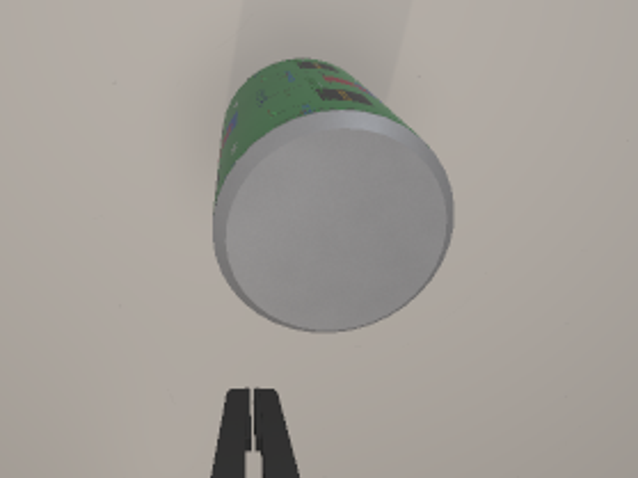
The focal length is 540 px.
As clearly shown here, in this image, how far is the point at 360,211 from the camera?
15.5cm

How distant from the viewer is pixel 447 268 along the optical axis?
30.2 centimetres

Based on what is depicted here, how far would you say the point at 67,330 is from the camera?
0.289 m

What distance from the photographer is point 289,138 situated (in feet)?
0.471

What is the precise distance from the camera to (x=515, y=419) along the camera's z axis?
1.227ft

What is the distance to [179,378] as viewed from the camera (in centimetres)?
31.4

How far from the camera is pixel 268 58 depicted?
237 millimetres

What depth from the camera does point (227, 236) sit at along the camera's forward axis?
0.153 meters
